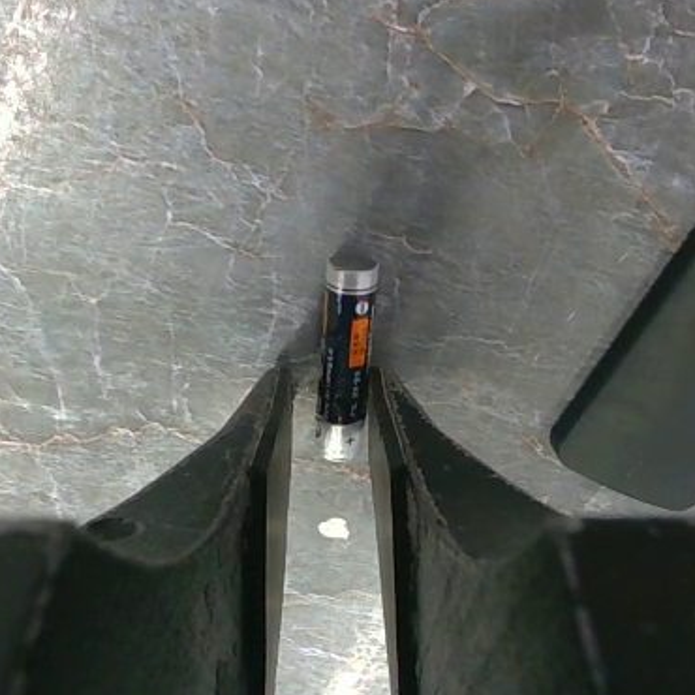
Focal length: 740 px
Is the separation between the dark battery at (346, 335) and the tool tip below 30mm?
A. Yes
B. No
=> A. Yes
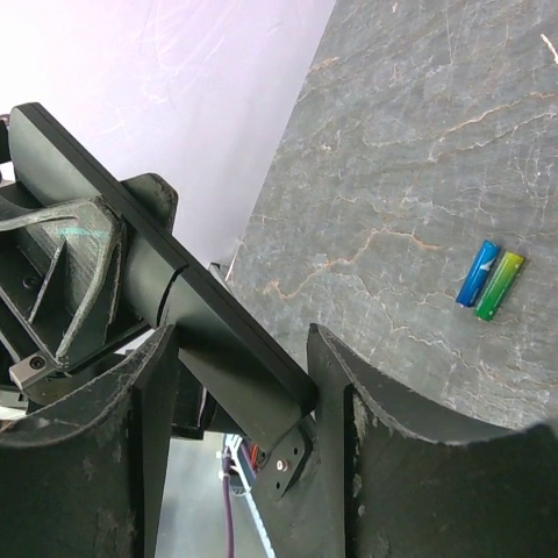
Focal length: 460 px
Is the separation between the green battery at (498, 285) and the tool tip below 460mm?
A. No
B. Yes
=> B. Yes
